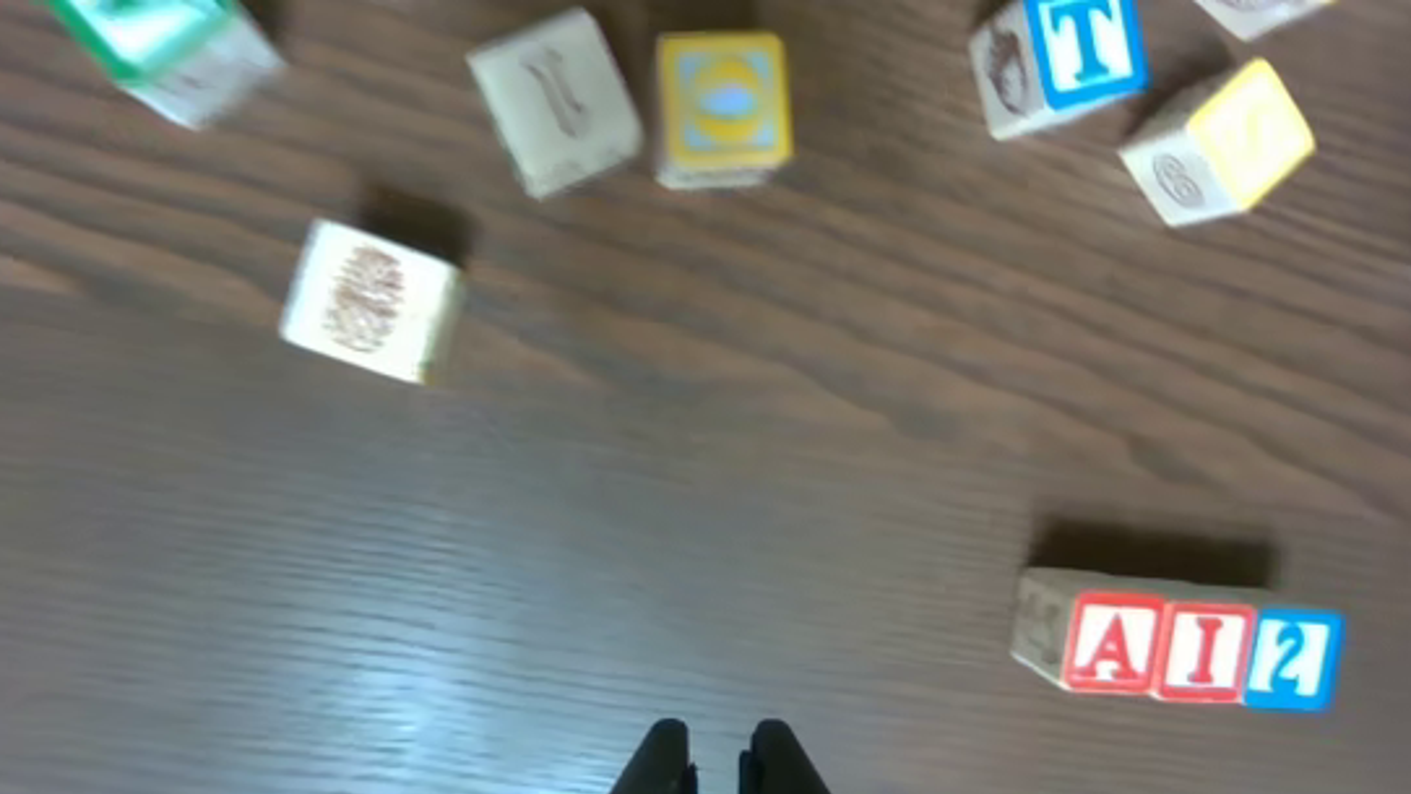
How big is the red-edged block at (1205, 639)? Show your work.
True size ≈ 2.9 cm
Edges: (1198, 702), (1210, 604)
Apparent size = √((1210 - 1198)² + (702 - 604)²) = 99 px
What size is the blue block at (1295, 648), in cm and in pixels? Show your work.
True size ≈ 3.0 cm
Edges: (1289, 709), (1299, 611)
Apparent size = √((1299 - 1289)² + (709 - 611)²) = 99 px
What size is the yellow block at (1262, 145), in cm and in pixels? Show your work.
True size ≈ 3.0 cm
Edges: (1221, 91), (1285, 176)
Apparent size = √((1285 - 1221)² + (176 - 91)²) = 106 px
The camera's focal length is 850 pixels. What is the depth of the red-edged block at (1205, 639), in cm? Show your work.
Distance = focal length · true size / apparent size = 850 · 2.9 / 99 = 24.9 cm
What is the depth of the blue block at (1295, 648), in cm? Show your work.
Distance = focal length · true size / apparent size = 850 · 3.0 / 99 = 25.8 cm
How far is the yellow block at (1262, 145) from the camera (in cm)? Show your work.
Distance = focal length · true size / apparent size = 850 · 3.0 / 106 = 24.1 cm
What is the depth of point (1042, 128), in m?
0.249
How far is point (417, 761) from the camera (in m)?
0.239
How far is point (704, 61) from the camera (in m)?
0.200
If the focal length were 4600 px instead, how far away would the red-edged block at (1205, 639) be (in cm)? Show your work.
Distance = focal length · true size / apparent size = 4600 · 2.9 / 99 = 134.7 cm
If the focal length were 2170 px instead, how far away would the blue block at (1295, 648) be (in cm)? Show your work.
Distance = focal length · true size / apparent size = 2170 · 3.0 / 99 = 65.8 cm
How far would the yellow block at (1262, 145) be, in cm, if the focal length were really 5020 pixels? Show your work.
Distance = focal length · true size / apparent size = 5020 · 3.0 / 106 = 142.1 cm
